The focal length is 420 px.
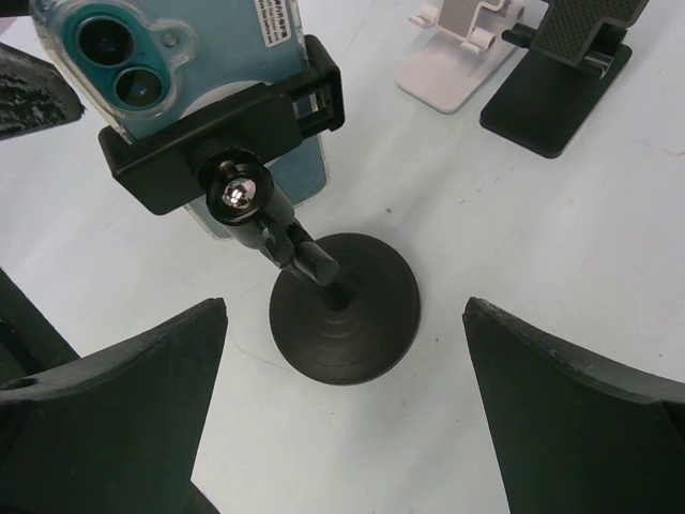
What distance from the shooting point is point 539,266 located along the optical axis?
0.291m

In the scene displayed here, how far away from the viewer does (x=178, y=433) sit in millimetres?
109

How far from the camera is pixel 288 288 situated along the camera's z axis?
0.318 meters

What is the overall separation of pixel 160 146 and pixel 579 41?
0.265 meters

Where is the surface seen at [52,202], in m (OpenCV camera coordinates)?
(-0.298, -0.057, 0.419)

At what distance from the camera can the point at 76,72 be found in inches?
4.84

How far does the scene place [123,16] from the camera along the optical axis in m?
0.119

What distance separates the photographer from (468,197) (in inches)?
12.60

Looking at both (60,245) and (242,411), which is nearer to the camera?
(242,411)

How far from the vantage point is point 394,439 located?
0.276m

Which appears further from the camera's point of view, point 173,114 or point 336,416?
point 336,416

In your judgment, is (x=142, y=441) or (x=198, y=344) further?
(x=198, y=344)

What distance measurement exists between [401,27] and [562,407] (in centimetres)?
39.6

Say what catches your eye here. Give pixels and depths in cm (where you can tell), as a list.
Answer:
- black phone stand (344, 310): 30.1 cm
- clear case (161, 54)

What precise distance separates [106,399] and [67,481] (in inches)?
0.54

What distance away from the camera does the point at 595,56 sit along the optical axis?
0.871ft

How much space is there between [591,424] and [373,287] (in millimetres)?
231

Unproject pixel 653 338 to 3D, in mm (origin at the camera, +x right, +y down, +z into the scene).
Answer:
(193, 50, 260)
